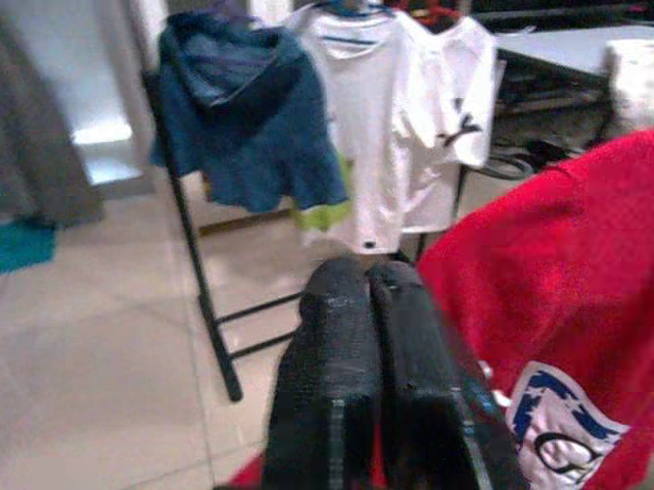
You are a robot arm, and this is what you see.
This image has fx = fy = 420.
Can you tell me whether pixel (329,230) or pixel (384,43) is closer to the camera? pixel (384,43)
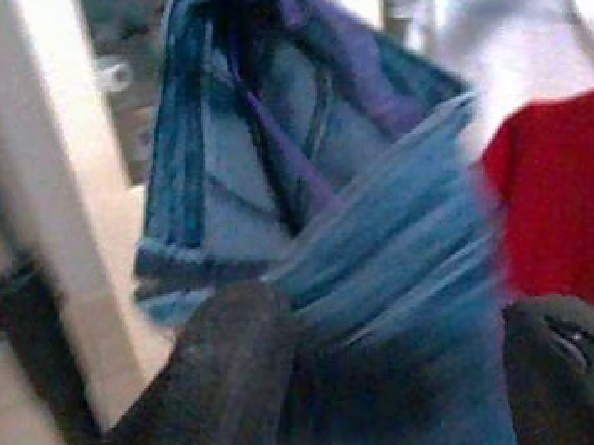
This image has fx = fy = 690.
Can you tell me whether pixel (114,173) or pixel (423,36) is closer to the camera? pixel (423,36)
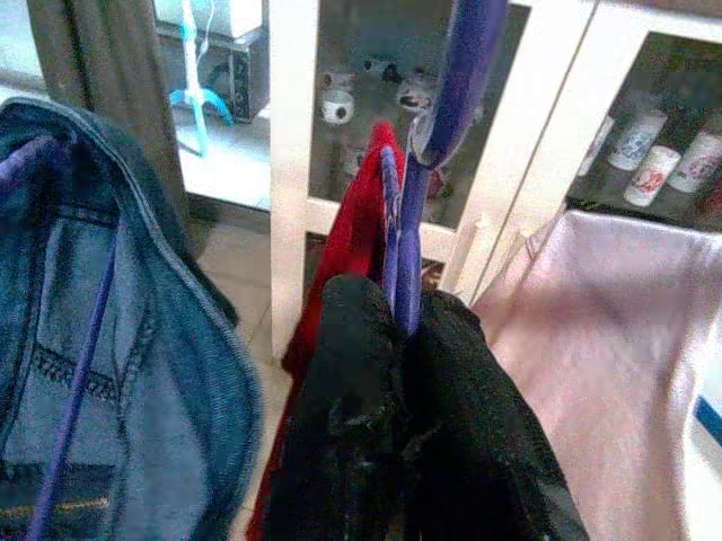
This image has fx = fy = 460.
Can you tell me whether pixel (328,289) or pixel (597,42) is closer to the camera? pixel (328,289)
